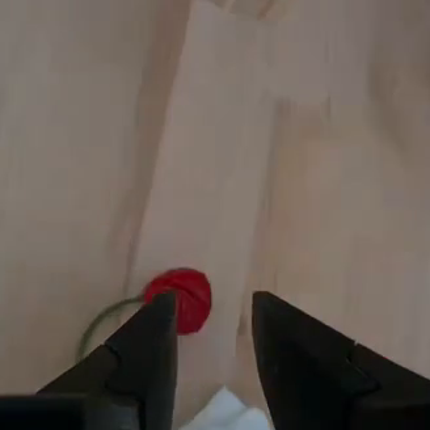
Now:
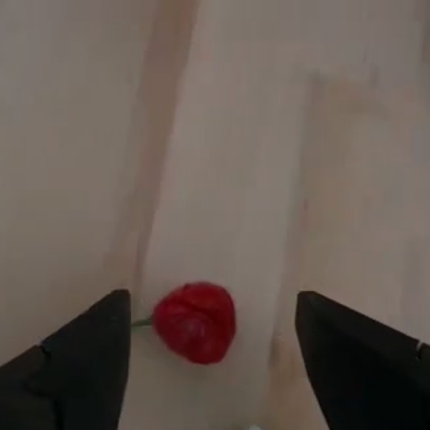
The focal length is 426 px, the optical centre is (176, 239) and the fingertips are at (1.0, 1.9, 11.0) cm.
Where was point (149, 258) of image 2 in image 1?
[141, 248]
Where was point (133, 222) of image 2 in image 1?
[127, 218]
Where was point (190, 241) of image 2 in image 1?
[175, 235]
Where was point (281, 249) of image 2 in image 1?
[249, 243]
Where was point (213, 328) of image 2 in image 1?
[193, 305]
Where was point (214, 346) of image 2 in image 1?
[193, 320]
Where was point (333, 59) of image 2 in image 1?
[296, 87]
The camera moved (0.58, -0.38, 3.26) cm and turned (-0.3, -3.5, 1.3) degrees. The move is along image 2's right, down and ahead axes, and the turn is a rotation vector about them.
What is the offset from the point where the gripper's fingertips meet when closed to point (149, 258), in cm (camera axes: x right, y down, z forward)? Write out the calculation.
In image 1: (141, 248)
Lens distortion: small
With the camera's turn undone = (141, 248) rotated by (0.3, 3.5, -1.3) degrees = (167, 246)
Shift in x = 167 - 149 = 18 px
Pixels from centre = 167 - 176 = -9 px
Depth = (focal length · move right - pixels from centre · move ahead) / shift = (426 · 0.58 - (-9) · 3.26) / 18 = (247.08 - (-29.34)) / 18 = 276.42 / 18 = 15.4 cm
Right of the camera = (x - centre x) · depth / focal length = (149 - 176) · 15.4 / 426 = -1.0 cm
Down from the camera = (y - centre y) · depth / focal length = (258 - 239) · 15.4 / 426 = 0.7 cm
Offset = (right, down, depth) - fingertips = (-1.0, 0.7, 15.4) - (1.0, 1.9, 11.0) = (-2.0, -1.2, 4.4) cm
Is that point where the fingertips would close? no
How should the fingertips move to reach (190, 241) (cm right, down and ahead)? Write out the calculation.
In image 1: (175, 235)
Lens distortion: small
With the camera's turn undone = (175, 235) rotated by (0.3, 3.5, -1.3) degrees = (201, 232)
Shift in x = 201 - 190 = 11 px
Pixels from centre = 201 - 176 = 25 px
Depth = (focal length · move right - pixels from centre · move ahead) / shift = (426 · 0.58 - 25 · 3.26) / 11 = (247.08 - 81.5) / 11 = 165.58 / 11 = 15.1 cm
Right of the camera = (x - centre x) · depth / focal length = (190 - 176) · 15.1 / 426 = 0.5 cm
Down from the camera = (y - centre y) · depth / focal length = (241 - 239) · 15.1 / 426 = 0.1 cm
Offset = (right, down, depth) - fingertips = (0.5, 0.1, 15.1) - (1.0, 1.9, 11.0) = (-0.5, -1.8, 4.1) cm
Is that point where the fingertips would close? no
